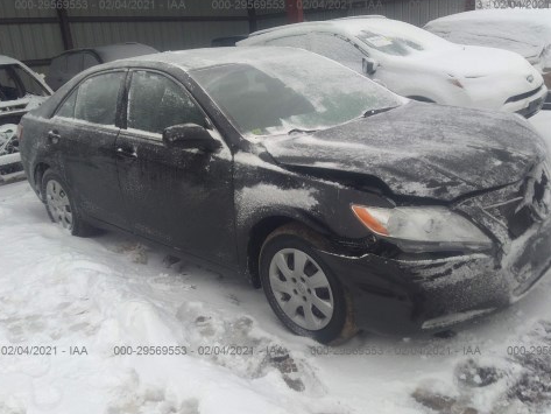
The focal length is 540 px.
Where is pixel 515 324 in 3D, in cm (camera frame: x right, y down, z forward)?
(133, 65, 292)

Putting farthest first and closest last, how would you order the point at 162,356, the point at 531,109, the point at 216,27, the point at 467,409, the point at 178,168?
the point at 216,27
the point at 531,109
the point at 178,168
the point at 162,356
the point at 467,409

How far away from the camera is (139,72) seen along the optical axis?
3955mm

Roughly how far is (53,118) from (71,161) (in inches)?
22.0

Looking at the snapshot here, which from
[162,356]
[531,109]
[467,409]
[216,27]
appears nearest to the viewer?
[467,409]

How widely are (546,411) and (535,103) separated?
4.90 m

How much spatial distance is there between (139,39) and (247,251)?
14.3 m

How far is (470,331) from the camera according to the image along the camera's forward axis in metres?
2.92

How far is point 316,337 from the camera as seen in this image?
2.93 m

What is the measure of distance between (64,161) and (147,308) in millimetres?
1939

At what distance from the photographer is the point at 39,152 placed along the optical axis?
15.9ft

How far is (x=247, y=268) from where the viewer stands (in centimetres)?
322

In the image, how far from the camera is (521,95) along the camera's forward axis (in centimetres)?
611

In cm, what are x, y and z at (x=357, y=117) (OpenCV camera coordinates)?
(55, -61, 364)

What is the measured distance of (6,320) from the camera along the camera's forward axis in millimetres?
3287

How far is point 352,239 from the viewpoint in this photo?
2.59 meters

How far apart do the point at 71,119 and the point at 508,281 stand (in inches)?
141

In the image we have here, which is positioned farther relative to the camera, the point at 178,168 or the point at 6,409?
the point at 178,168

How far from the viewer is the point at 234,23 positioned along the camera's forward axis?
18365 mm

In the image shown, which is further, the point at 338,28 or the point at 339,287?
the point at 338,28

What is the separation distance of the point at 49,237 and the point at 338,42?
13.8 feet

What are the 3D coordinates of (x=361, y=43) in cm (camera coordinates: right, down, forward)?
(107, -202, 663)

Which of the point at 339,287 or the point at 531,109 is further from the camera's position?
the point at 531,109
